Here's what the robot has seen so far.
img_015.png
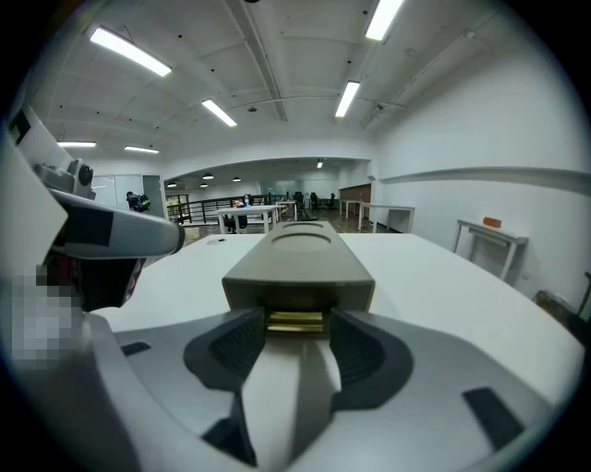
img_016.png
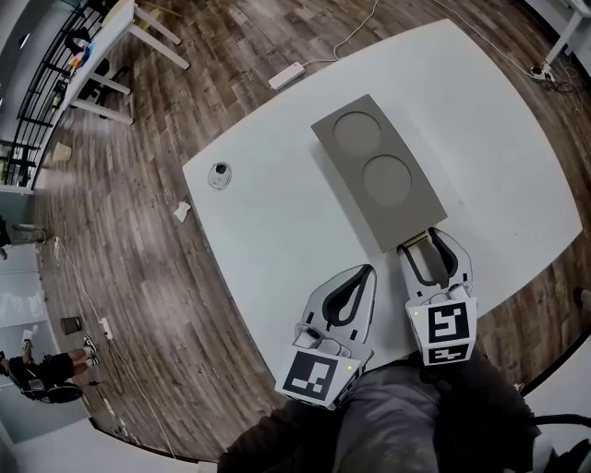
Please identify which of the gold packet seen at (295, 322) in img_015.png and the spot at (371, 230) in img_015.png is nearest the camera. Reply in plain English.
Closer: the gold packet seen at (295, 322) in img_015.png

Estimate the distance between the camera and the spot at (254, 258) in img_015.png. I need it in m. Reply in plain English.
It's about 0.13 metres away.

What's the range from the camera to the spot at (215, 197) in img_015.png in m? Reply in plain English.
Its depth is about 5.35 metres.

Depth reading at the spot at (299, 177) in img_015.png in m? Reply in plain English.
The spot at (299, 177) in img_015.png sits about 5.79 metres away.

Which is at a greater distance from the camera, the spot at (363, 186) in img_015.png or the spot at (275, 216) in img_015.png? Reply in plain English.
I'd go with the spot at (363, 186) in img_015.png.

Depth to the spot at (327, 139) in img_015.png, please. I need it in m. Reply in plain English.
Roughly 3.68 metres.

